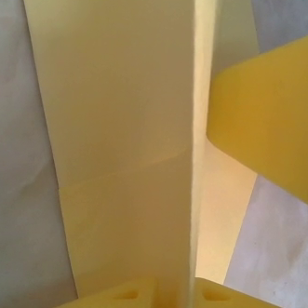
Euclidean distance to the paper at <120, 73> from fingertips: 2.2 inches
